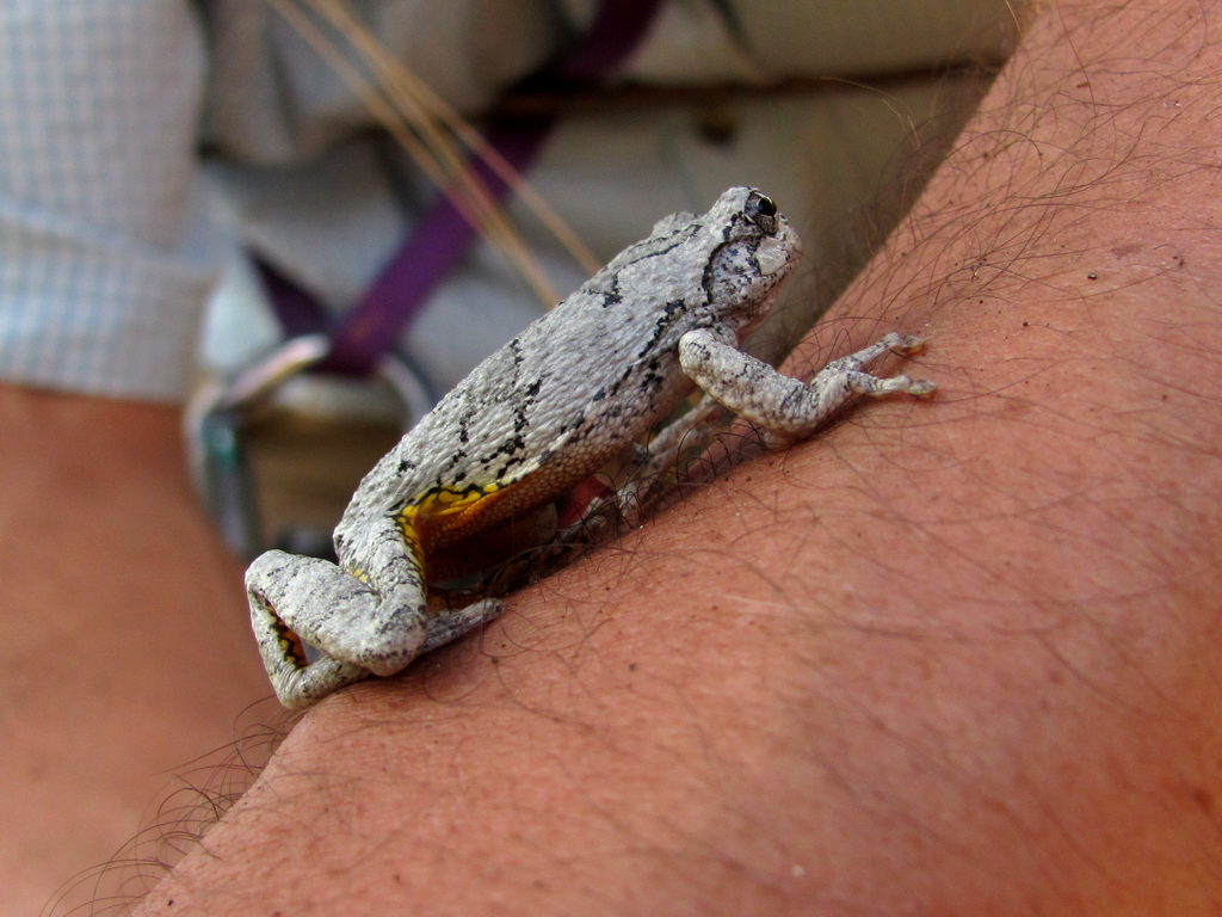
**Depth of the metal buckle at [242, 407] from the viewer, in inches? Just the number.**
13.3

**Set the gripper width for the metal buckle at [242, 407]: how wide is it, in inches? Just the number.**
2.2

